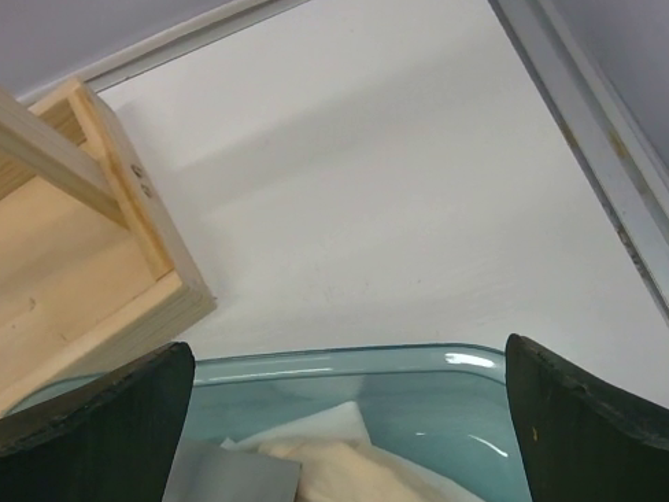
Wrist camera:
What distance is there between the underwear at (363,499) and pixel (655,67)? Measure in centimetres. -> 35.0 cm or so.
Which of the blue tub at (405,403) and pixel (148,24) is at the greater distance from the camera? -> The farther one is pixel (148,24).
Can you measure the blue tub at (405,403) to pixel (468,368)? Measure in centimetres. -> Estimated: 8.5 cm.
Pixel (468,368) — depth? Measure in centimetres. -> 25.9 cm or so.
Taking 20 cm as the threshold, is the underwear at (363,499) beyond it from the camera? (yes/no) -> Yes
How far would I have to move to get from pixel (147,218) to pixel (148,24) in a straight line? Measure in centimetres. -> It comes to 25.4 cm.
